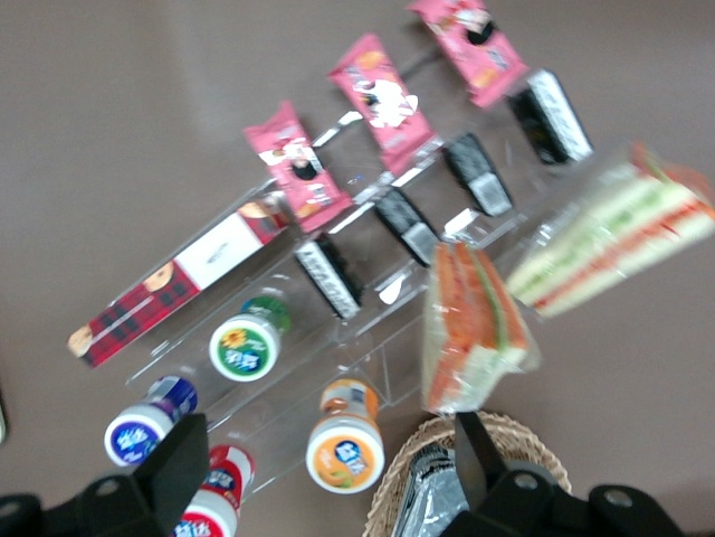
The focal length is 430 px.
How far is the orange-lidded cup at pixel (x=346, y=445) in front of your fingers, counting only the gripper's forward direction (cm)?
roughly 13.9 cm

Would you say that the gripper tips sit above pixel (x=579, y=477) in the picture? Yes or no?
yes

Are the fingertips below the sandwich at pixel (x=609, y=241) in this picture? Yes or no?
yes

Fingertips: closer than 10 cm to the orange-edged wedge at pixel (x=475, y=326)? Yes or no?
no

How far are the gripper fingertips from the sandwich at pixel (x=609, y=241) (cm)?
roughly 22.4 cm

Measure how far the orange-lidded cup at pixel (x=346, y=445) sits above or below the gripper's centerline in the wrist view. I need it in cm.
down: 9.0 cm

